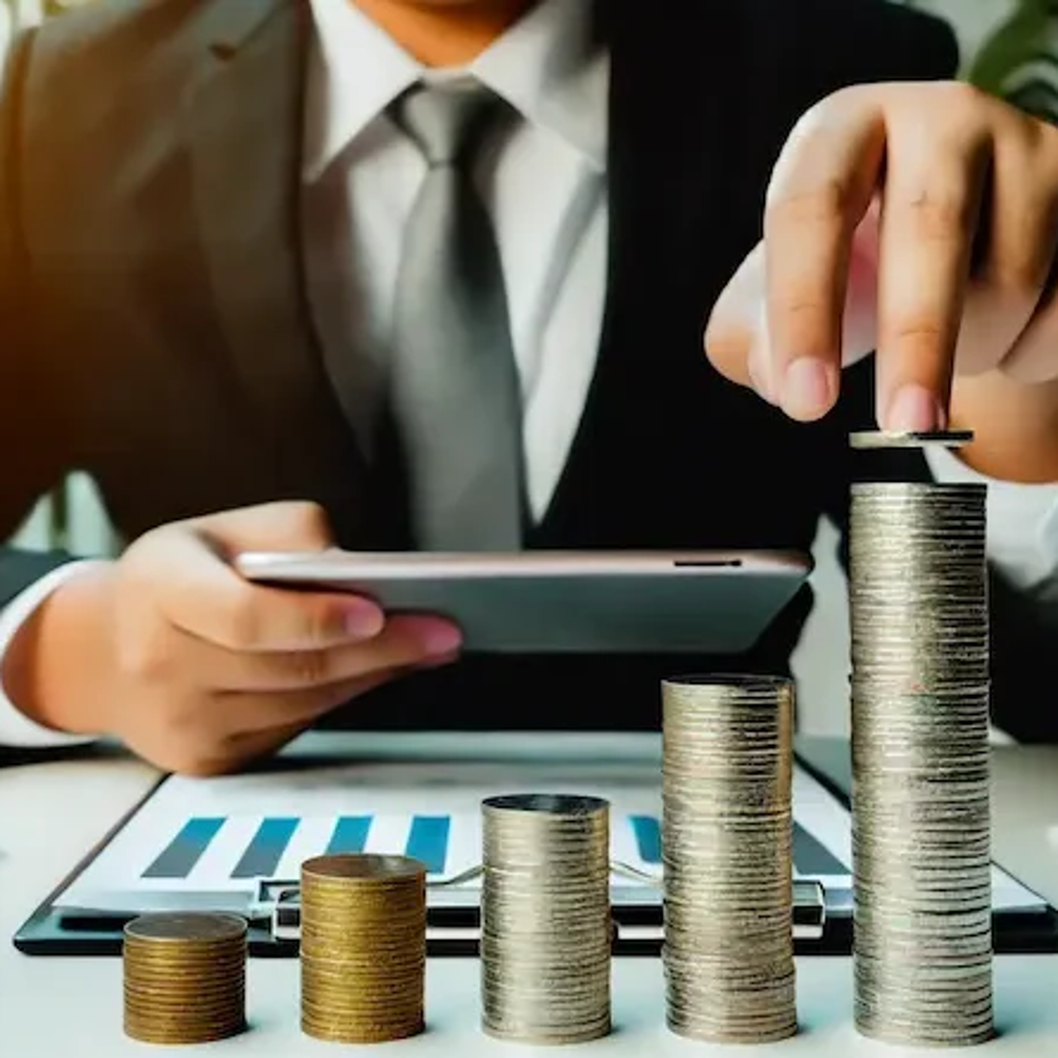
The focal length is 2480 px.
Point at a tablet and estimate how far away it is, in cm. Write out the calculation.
Pixel: (564, 593)
Edges: (241, 574), (788, 602)
Size in the image = √((788 - 241)² + (602 - 574)²) = 548 px
True size ≈ 20.5 cm
Depth = focal length × true size / size in the image = 2480 × 20.5 / 548 = 92.8 cm
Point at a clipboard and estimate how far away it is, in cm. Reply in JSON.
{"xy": [460, 921], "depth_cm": 74.9}
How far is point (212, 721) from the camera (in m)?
1.029
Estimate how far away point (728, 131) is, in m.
1.207
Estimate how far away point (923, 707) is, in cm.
65.5
